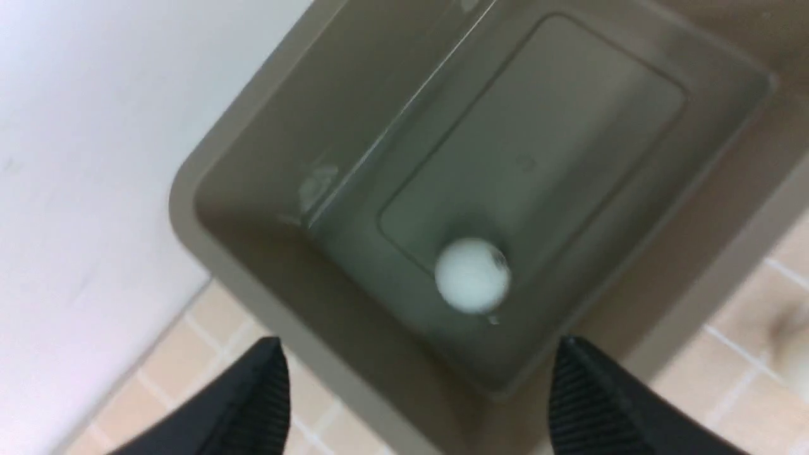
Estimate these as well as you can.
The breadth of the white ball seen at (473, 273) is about 4.1 centimeters.
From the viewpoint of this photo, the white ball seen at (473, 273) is 30.2 centimeters away.
